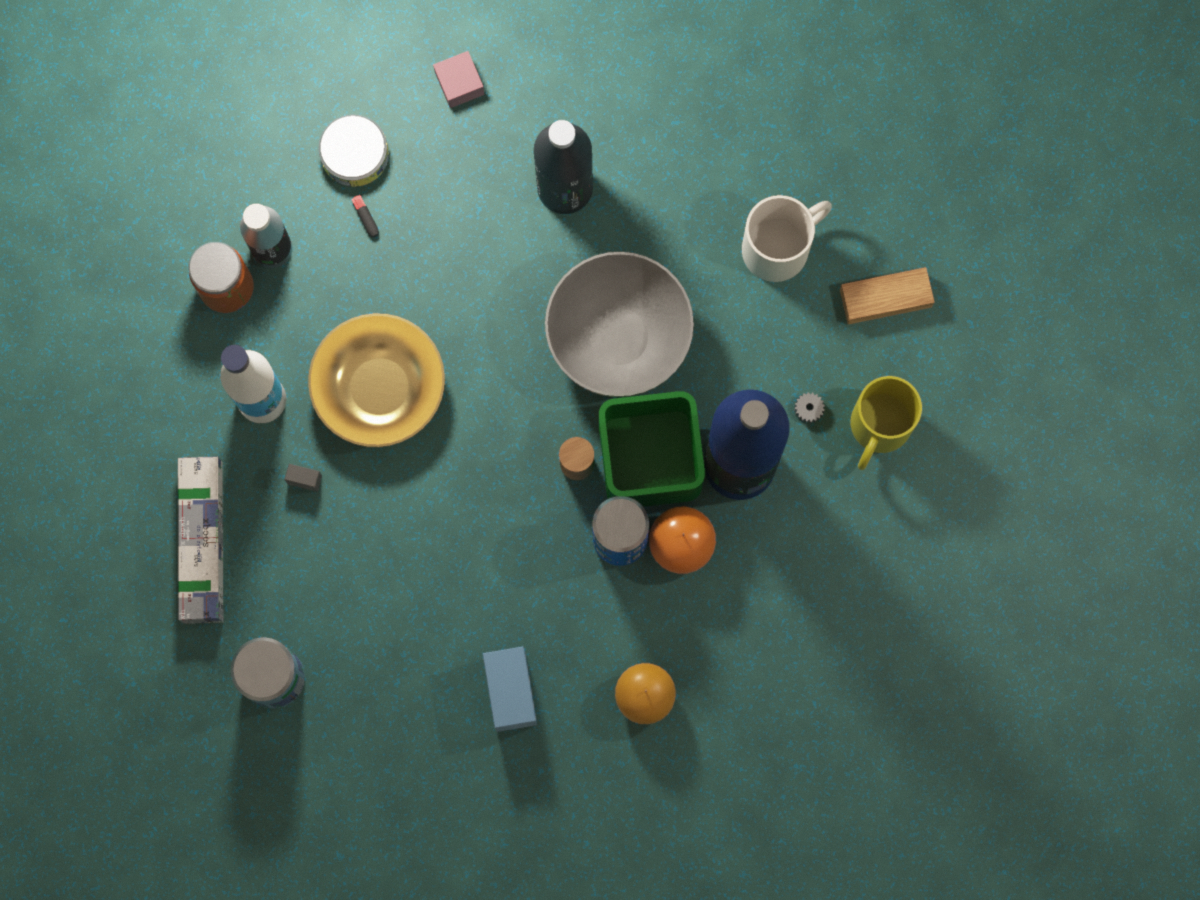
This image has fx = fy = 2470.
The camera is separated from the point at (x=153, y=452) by 3.03 m.
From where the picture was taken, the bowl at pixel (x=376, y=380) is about 3.04 m away.
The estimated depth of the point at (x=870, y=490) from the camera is 3.02 m.
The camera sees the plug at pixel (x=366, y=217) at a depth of 3.07 m.
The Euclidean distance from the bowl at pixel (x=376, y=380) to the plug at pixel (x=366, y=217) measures 0.21 m.
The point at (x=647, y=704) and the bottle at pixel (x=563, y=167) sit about 0.64 m from each other.
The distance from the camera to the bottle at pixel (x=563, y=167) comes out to 2.92 m.
